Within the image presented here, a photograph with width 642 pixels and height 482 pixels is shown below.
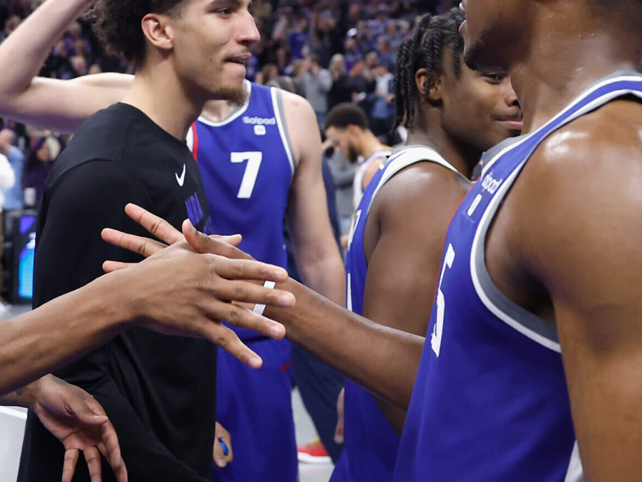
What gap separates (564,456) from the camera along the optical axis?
1.38m

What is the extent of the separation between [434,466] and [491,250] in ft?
1.12

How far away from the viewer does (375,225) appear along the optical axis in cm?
249

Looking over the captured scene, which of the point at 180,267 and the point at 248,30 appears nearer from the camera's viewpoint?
the point at 180,267

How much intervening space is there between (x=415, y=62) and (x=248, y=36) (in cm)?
48

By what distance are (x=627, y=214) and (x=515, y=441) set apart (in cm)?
37

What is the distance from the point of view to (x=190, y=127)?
2.67 metres

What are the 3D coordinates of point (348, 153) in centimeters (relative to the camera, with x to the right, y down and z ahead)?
(24, -80, 936)

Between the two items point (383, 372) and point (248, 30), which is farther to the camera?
point (248, 30)

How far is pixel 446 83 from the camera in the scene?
8.94 ft

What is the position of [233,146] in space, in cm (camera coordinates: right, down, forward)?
(-29, -32, 337)

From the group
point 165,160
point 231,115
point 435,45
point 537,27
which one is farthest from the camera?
point 231,115

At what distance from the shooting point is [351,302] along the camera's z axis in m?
2.66

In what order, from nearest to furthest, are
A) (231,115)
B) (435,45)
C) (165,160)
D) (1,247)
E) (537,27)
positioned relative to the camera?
1. (537,27)
2. (165,160)
3. (435,45)
4. (231,115)
5. (1,247)

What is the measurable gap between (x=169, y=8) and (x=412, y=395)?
1341 millimetres

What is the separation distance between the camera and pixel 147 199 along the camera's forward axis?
87.2 inches

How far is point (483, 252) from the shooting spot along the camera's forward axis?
1.37 m

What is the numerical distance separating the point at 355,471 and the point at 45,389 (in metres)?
0.93

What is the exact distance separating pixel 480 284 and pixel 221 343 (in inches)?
18.8

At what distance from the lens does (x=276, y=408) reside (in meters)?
3.16

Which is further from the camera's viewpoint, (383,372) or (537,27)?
(383,372)

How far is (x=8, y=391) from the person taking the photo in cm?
176

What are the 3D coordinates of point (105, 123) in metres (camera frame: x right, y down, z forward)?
(-0.50, -0.27, 2.31)
